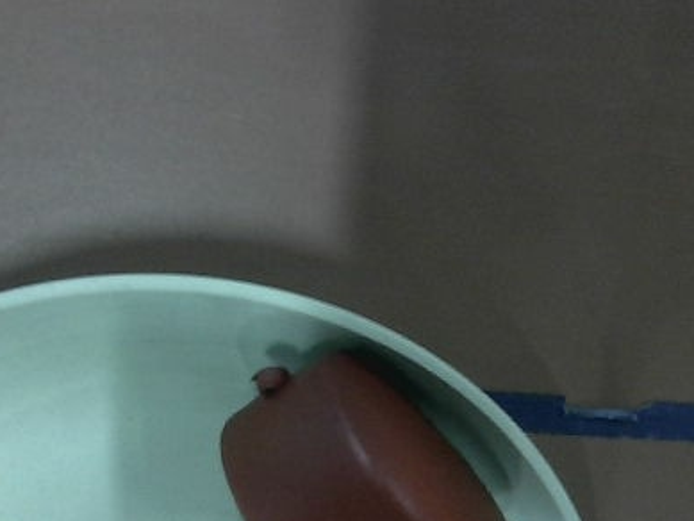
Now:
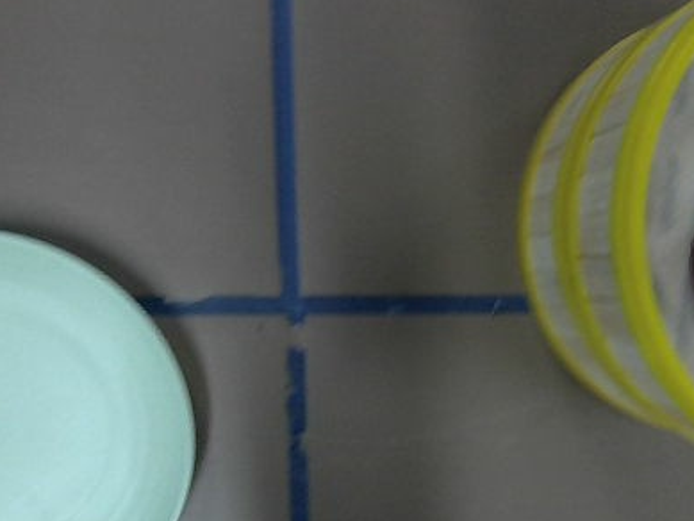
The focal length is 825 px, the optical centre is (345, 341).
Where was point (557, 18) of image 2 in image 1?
out of view
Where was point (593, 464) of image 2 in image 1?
out of view
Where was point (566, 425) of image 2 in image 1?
out of view
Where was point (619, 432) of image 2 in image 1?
out of view
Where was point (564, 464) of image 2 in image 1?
out of view
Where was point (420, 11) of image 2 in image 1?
out of view
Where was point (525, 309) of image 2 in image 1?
out of view
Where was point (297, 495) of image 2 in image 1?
out of view
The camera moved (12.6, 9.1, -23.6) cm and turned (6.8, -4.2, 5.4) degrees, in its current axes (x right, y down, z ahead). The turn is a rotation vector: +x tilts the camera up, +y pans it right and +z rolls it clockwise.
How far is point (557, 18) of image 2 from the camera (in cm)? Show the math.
Match in image 1: out of view, so can't triangulate
Estimated depth ≈ 42.5 cm
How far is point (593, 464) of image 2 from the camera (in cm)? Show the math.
Match in image 1: out of view, so can't triangulate
Estimated depth ≈ 45.7 cm
